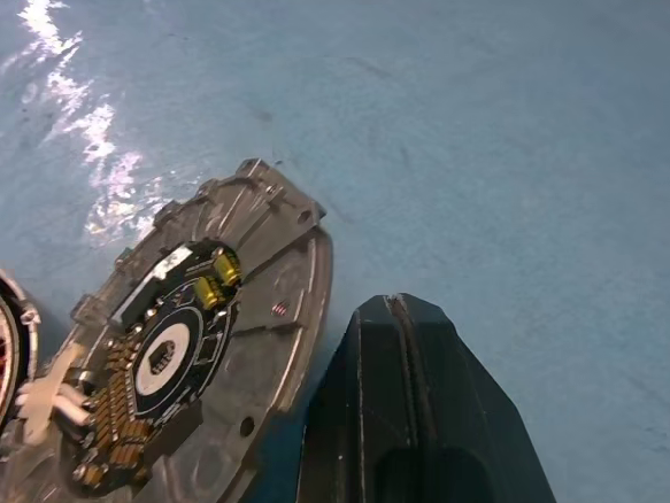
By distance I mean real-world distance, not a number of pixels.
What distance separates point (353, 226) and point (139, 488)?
4.94 inches

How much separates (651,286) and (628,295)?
1.1 centimetres

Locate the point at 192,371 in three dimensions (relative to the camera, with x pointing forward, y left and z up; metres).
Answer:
(0.107, 0.034, -0.029)

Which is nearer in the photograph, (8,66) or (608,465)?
(608,465)

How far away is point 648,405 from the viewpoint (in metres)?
0.143

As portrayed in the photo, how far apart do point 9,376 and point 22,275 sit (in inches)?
2.26

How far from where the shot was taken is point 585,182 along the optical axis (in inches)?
7.79

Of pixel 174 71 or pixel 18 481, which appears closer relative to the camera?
pixel 18 481

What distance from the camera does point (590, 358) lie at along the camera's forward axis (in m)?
0.153

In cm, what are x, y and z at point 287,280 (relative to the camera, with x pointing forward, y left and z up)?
(9.8, 1.0, -0.6)

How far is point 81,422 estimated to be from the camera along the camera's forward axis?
0.121 metres

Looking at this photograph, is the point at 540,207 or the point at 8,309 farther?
the point at 540,207

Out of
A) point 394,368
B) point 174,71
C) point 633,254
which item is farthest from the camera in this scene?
point 174,71

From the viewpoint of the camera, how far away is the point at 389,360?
0.232 ft

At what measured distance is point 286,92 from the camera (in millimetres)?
246

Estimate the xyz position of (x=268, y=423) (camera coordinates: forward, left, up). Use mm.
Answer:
(76, 11, -29)

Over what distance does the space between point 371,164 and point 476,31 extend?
0.126 metres

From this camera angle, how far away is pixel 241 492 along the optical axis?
0.071m

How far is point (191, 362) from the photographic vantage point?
0.110 meters

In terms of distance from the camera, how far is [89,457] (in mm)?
112

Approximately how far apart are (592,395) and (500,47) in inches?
7.84

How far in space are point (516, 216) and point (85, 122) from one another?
0.223 metres

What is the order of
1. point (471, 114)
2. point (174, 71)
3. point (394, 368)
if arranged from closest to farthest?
point (394, 368) < point (471, 114) < point (174, 71)
